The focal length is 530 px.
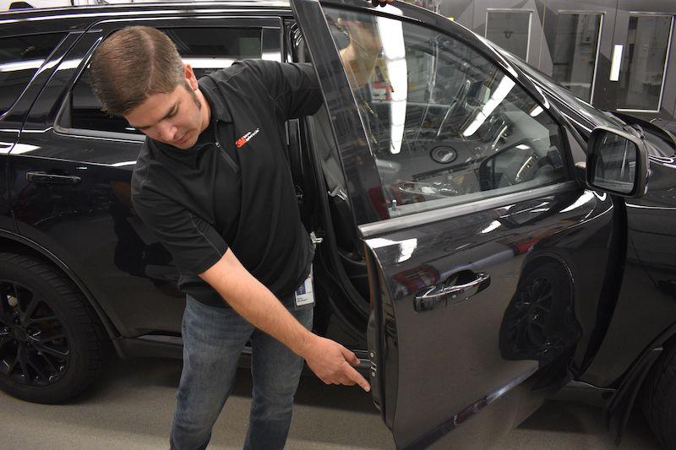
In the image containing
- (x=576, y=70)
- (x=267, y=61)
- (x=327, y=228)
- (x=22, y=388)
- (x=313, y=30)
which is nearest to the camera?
(x=313, y=30)

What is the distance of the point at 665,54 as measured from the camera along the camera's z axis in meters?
6.53

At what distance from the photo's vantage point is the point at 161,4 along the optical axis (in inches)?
74.6

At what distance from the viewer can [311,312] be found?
1.52 meters

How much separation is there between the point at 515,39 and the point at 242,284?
20.1ft

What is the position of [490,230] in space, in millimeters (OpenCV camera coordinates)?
(360, 14, 1255)

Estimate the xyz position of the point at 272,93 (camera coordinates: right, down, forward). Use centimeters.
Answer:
(-16, -32, 131)

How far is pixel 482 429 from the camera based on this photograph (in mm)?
1343

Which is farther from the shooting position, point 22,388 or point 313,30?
point 22,388

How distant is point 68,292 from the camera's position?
6.28 feet

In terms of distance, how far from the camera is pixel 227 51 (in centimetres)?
183

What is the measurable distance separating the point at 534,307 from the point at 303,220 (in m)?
0.75

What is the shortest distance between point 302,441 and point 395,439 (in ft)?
2.78

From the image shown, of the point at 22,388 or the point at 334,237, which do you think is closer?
the point at 334,237

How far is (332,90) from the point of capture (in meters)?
1.12

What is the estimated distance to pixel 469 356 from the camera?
1.24 metres

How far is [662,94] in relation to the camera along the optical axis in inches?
260

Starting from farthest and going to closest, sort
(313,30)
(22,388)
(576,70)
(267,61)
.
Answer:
(576,70)
(22,388)
(267,61)
(313,30)

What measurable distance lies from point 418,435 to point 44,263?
147 cm

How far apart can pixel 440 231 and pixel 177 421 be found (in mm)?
892

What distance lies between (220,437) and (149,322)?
50 centimetres

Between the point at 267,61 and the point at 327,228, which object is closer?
the point at 267,61

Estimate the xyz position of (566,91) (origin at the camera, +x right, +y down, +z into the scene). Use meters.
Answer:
(0.77, -0.45, 1.79)
